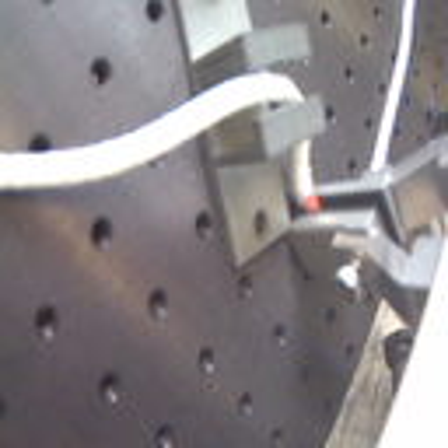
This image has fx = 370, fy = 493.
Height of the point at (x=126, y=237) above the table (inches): 0.0
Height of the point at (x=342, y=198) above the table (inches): 1.0
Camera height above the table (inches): 4.0
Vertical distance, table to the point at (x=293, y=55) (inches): 1.1
